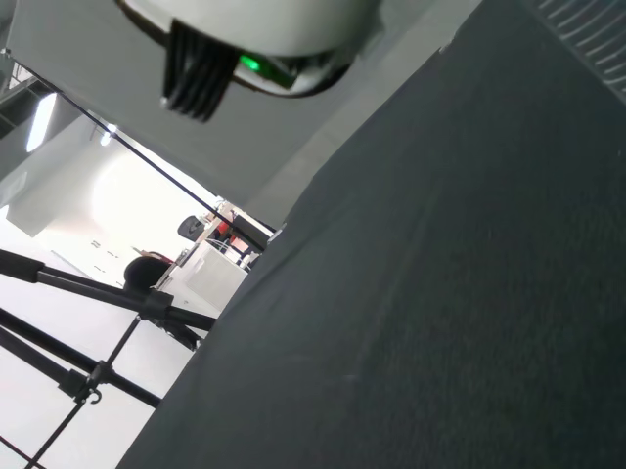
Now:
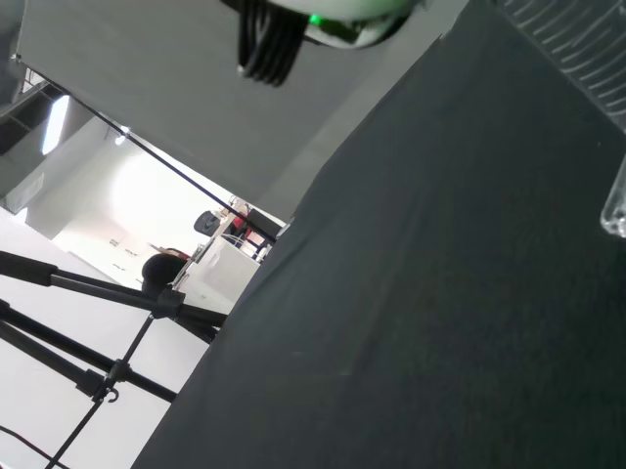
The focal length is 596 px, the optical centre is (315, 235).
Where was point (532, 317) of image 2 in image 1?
[558, 321]
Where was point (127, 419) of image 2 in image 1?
[104, 423]
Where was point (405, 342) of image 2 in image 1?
[417, 345]
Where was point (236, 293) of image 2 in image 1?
[222, 298]
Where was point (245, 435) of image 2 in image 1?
[241, 437]
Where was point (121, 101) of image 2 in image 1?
[112, 100]
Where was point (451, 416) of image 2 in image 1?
[473, 419]
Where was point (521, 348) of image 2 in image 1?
[547, 351]
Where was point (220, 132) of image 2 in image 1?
[210, 136]
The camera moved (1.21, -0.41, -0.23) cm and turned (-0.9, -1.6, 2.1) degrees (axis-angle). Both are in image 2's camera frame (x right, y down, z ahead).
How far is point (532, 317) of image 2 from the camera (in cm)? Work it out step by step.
Same point in image 1: (558, 321)
Lens distortion: small
Corrected for the turn = (558, 321) rotated by (0.9, 1.6, -2.1) degrees = (580, 303)
Shift in x = 580 − 532 = 48 px
Pixels from centre = 580 − 315 = 265 px
Depth = (focal length × move right − pixels from centre × move ahead) / shift = (596 × 1.21 − 265 × (-0.23)) / 48 = (721.16 − (-60.95)) / 48 = 782.11 / 48 = 16.3 cm
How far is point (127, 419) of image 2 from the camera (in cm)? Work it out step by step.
Same point in image 1: (104, 423)
Lens distortion: small
Corrected for the turn = (104, 423) rotated by (0.9, 1.6, -2.1) degrees = (130, 418)
Shift in x = 130 − 127 = 3 px, too small to triangulate
Depth by eye ≈ 188.9 cm
